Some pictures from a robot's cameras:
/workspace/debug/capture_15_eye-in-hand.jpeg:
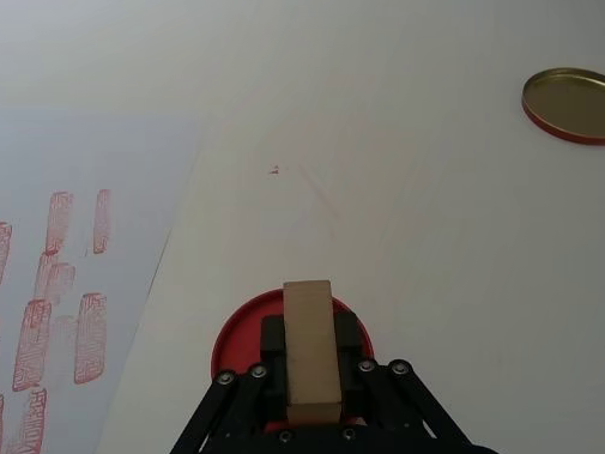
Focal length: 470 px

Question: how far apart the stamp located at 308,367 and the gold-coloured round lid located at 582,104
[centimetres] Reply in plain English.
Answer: It's about 24.6 cm.

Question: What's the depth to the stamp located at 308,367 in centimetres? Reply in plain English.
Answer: It's roughly 15.6 cm from the lens.

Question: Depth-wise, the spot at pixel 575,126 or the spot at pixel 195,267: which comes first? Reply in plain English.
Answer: The spot at pixel 195,267 is the nearer one.

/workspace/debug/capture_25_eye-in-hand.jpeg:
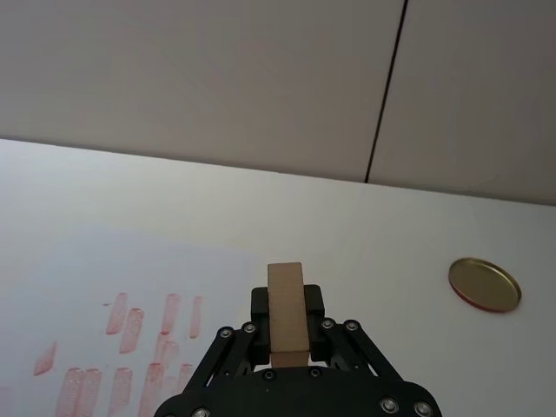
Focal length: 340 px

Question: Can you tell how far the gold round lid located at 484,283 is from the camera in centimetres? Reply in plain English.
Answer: It's 34.9 cm away.

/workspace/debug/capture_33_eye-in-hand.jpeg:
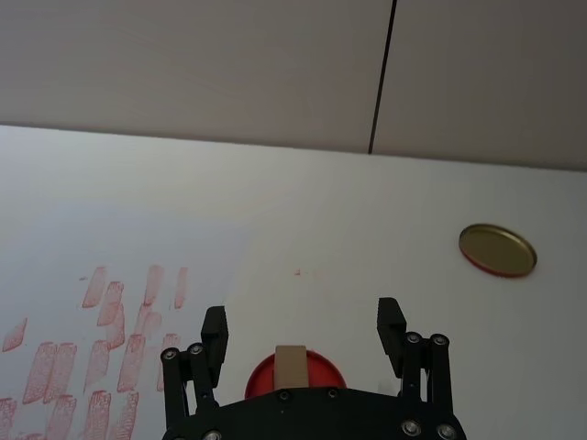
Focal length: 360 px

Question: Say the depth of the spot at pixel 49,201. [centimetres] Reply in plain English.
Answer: 37.1 cm.

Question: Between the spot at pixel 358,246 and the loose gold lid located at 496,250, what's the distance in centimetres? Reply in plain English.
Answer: Roughly 13.2 cm in a straight line.

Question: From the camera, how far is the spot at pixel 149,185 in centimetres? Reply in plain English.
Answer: About 39.6 cm.

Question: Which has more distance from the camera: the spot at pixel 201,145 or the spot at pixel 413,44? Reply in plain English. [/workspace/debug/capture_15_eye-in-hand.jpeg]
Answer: It would be the spot at pixel 413,44.

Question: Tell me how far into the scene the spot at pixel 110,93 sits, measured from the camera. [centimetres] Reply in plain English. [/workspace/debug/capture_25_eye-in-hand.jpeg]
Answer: Maybe 45.6 cm.

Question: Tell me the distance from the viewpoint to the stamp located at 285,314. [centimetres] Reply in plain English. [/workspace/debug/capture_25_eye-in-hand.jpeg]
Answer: About 15.7 cm.

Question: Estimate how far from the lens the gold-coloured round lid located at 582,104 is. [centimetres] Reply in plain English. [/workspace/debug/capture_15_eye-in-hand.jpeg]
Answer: Depth: 28.7 cm.

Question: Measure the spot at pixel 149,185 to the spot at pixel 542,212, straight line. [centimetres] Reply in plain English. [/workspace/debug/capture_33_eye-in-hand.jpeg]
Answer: That's roughly 42.6 cm.

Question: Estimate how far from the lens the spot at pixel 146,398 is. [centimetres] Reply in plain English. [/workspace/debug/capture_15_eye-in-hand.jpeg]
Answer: That's 19.4 cm.

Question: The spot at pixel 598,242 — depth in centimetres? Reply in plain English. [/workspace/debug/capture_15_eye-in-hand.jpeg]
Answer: I'd say 23.6 cm.

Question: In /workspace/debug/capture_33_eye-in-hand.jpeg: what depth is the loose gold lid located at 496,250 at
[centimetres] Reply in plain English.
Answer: Approximately 34.0 cm.

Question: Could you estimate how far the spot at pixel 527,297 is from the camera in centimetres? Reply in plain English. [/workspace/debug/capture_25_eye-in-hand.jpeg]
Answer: 34.3 cm, roughly.

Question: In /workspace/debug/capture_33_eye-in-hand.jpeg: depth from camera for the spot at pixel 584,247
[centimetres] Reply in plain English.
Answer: Close to 34.9 cm.

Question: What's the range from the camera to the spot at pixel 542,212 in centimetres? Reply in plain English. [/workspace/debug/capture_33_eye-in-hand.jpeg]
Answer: Around 38.4 cm.

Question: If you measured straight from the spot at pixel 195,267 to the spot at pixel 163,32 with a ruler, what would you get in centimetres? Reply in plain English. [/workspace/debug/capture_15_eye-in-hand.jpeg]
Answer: Approximately 20.3 cm.

